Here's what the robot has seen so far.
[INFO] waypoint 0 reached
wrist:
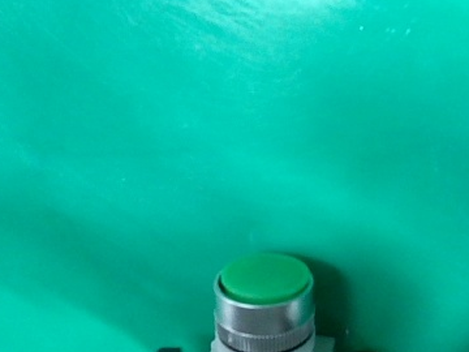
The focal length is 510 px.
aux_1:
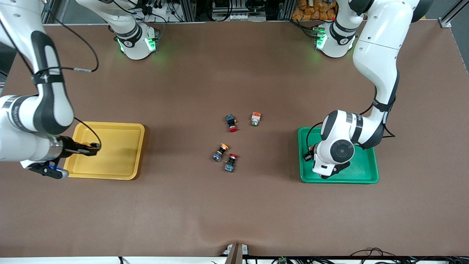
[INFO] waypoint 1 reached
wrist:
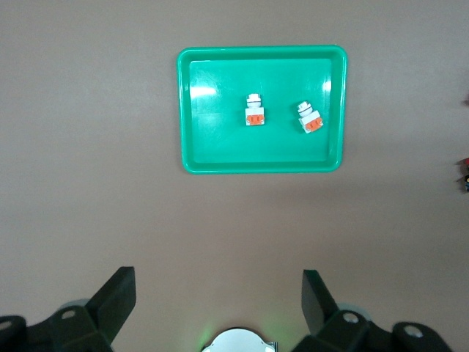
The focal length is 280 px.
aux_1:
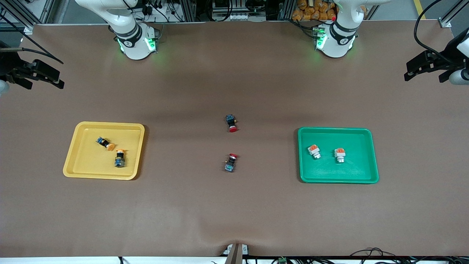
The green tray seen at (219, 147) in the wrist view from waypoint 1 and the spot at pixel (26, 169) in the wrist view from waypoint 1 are 43.5 cm apart.
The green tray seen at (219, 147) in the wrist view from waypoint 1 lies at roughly 61.9 cm from the camera.
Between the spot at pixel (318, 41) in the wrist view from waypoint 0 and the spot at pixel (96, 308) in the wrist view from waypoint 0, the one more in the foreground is the spot at pixel (318, 41) in the wrist view from waypoint 0.
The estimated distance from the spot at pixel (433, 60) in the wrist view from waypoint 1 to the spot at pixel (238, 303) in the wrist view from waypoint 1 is 69.5 cm.
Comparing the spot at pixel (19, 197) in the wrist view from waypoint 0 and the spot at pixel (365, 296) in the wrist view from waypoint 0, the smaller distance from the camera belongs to the spot at pixel (365, 296) in the wrist view from waypoint 0.
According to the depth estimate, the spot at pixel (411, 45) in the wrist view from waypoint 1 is 57.3 cm from the camera.
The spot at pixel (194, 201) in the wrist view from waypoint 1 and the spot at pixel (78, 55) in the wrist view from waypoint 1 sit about 38.4 cm from each other.
